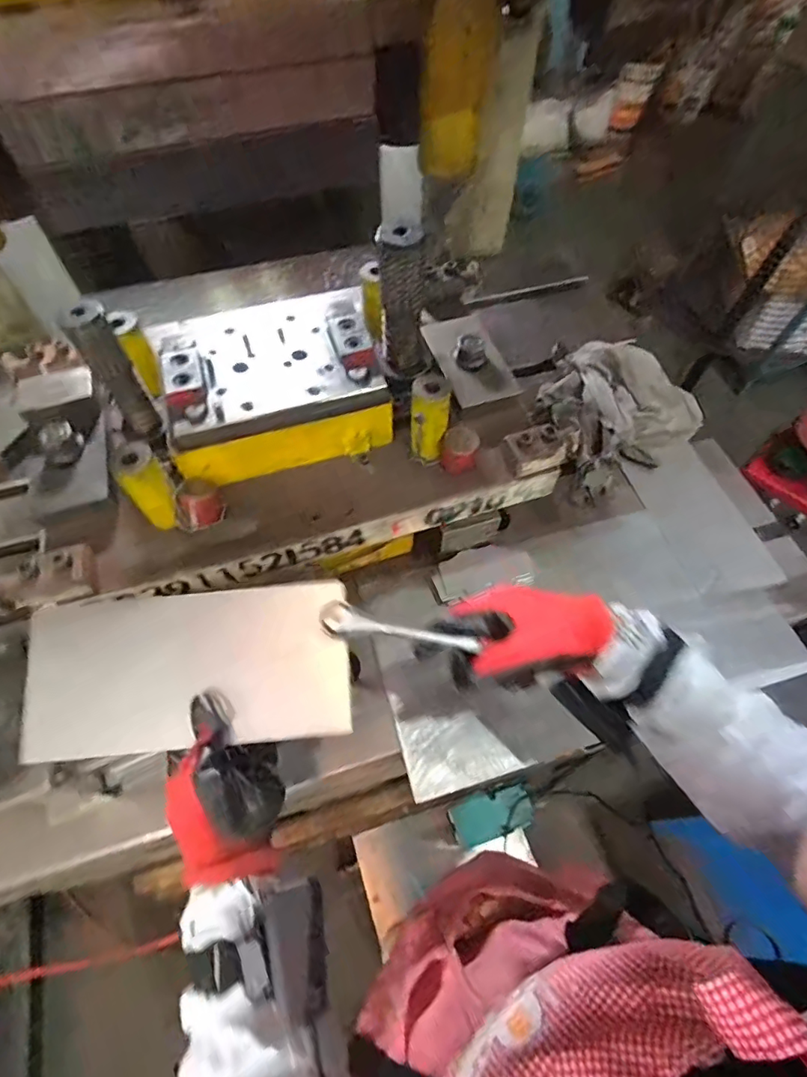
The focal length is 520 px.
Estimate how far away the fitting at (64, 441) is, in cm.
56.2
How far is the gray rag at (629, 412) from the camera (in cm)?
76.9
